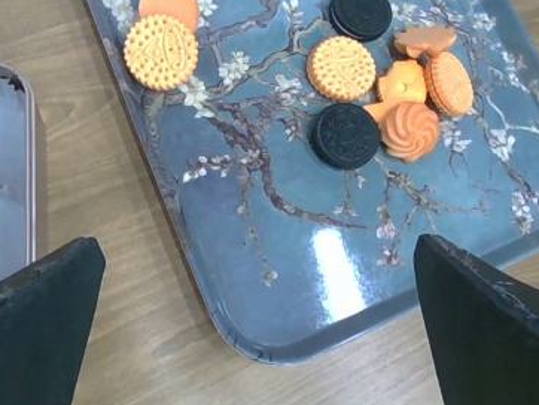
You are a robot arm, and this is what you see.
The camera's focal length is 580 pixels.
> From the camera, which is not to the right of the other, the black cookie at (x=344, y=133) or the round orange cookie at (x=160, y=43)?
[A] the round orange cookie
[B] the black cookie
A
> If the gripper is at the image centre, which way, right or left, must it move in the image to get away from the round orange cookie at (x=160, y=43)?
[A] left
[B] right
B
